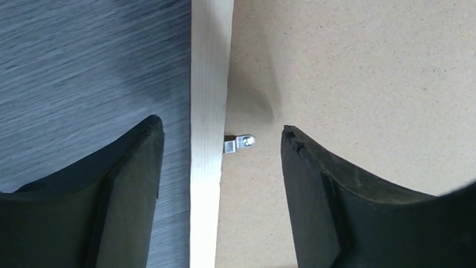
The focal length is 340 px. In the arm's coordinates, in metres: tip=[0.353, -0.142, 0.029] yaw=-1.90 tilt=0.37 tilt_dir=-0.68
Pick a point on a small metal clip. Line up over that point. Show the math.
Small metal clip: at (237, 142)
Where the gripper would land: (218, 113)
Offset right in the picture ≈ 0.010 m
Offset up in the picture ≈ -0.022 m
Picture right, in the arm's axes = (cos(yaw), sin(yaw)) = (cos(-1.90), sin(-1.90)) = (-0.323, -0.946)
Picture up, in the arm's axes = (-sin(yaw), cos(yaw)) = (0.946, -0.323)
Move = offset right × picture right + offset up × picture up = 0.010 × (-0.323, -0.946) + (-0.022) × (0.946, -0.323) = (-0.024, -0.002) m
New position = tip + move = (0.353, -0.142) + (-0.024, -0.002) = (0.329, -0.144) m
Distance to move = √((-0.024)² + (-0.002)²) = 0.024 m
Lined up before moving (within 0.02 m)? 0.024 ≥ 0.02, so no
